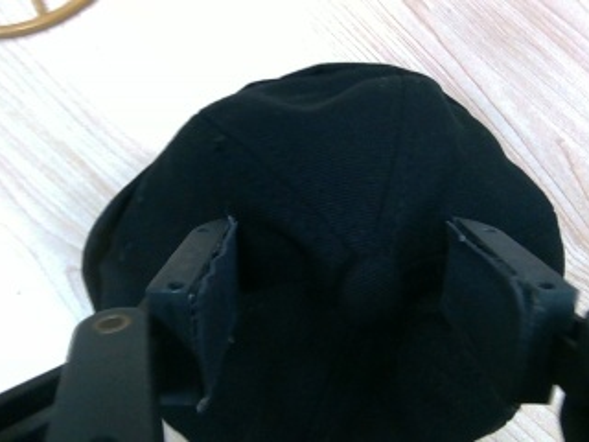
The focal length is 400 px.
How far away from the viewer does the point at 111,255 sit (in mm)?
147

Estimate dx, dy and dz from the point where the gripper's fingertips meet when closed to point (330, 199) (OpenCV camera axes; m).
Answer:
(-0.004, -0.014, -0.013)

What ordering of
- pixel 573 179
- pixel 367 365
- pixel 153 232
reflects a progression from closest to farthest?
pixel 367 365, pixel 153 232, pixel 573 179

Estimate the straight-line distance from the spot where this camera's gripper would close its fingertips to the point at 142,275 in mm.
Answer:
65

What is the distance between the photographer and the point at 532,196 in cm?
12.7

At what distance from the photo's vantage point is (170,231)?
12.4 cm

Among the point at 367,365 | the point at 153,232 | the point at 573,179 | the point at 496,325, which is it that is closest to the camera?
the point at 496,325

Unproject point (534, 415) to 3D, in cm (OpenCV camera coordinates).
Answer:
(12.6, 10.2, 20.4)

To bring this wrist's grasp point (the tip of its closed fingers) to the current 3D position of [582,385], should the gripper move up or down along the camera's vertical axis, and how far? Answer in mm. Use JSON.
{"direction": "down", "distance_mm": 17}

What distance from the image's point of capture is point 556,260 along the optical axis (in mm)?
123

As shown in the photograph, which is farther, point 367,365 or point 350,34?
point 350,34

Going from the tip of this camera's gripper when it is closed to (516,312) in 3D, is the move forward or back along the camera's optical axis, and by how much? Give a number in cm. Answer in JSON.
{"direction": "back", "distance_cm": 4.3}

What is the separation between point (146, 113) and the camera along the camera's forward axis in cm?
20.5

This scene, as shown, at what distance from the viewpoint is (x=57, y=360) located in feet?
0.662

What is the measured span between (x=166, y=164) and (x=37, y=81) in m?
0.128

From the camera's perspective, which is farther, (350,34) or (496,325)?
(350,34)

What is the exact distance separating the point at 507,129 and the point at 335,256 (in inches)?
6.23

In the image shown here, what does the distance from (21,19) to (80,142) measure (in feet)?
0.229

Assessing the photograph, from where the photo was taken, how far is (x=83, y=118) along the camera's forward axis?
0.672 ft

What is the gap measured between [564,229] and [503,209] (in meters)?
0.113

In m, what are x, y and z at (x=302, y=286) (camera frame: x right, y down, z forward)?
(0.002, 0.017, 0.102)

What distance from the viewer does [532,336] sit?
67 mm

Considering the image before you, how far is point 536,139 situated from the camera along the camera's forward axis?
204mm

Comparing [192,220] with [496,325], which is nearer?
[496,325]

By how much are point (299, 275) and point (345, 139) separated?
0.038 m

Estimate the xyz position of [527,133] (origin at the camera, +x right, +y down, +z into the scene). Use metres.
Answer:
(0.122, -0.046, 0.204)

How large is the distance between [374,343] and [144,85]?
0.572 feet
